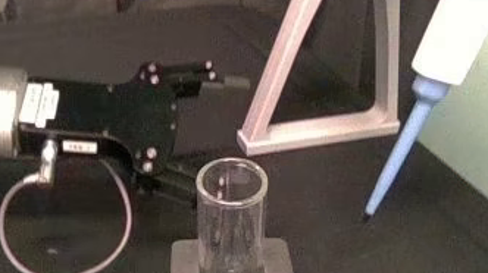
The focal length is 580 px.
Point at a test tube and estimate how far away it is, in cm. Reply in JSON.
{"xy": [231, 182], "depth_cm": 14.4}
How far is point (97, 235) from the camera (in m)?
0.424
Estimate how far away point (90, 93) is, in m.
0.370
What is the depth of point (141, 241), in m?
0.422
